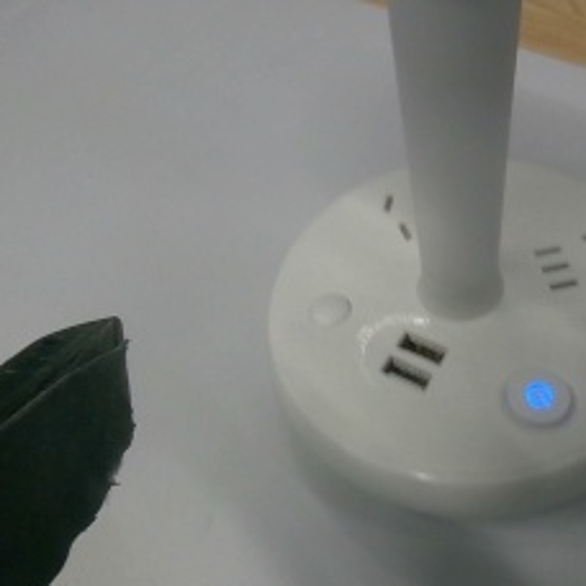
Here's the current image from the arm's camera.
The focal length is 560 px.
Q: What does the round button at (538, 391) measure across?
A: ~0.015 m.
Q: Find the depth of the round button at (538, 391).
A: ~0.137 m.
